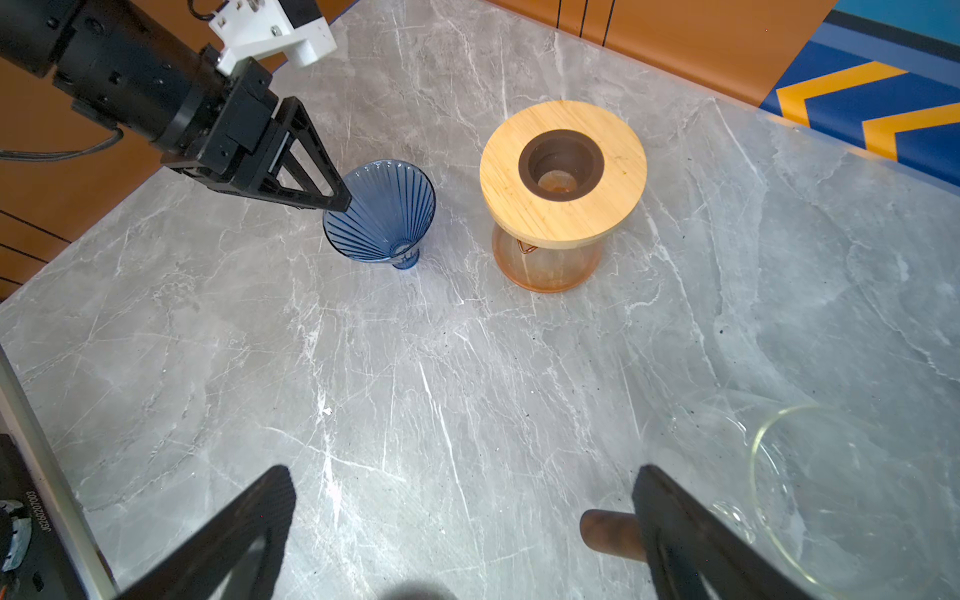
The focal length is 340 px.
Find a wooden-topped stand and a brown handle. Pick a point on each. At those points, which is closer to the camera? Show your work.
Wooden-topped stand: pixel (565, 159), depth ≈ 26.3 cm
Brown handle: pixel (608, 530), depth ≈ 20.2 cm
Compare the depths: 20.2 < 26.3
Closer: brown handle
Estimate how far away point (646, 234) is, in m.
0.331
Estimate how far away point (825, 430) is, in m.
0.256
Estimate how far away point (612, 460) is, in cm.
26.5
